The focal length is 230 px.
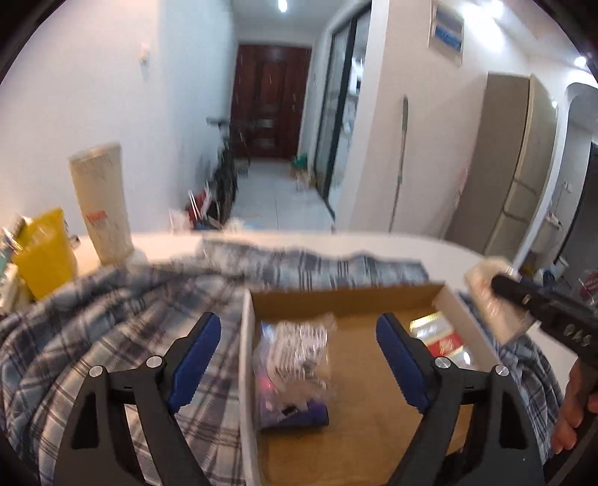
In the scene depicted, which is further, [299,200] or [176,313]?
[299,200]

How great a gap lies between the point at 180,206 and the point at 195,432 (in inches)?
71.10

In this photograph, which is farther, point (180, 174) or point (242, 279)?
point (180, 174)

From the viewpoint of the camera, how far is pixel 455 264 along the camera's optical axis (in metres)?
0.392

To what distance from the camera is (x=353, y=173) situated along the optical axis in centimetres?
151.5

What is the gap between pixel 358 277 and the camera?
31.0 centimetres

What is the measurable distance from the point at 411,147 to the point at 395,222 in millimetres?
565

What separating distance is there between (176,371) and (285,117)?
4075 mm

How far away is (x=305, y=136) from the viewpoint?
332.5 centimetres

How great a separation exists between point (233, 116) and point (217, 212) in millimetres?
2555

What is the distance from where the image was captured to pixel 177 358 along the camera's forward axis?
0.224 ft

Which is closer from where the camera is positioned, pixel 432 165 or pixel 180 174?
pixel 432 165

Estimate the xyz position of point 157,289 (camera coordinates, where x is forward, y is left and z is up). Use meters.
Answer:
(0.213, 0.152, -0.040)

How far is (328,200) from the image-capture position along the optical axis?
2543mm

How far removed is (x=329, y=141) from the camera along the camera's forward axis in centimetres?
230.9

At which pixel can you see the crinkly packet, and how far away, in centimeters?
[295, 359], 12.2 centimeters

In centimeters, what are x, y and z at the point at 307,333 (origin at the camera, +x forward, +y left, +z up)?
(14.1, -0.6, -5.1)

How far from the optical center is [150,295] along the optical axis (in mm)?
206
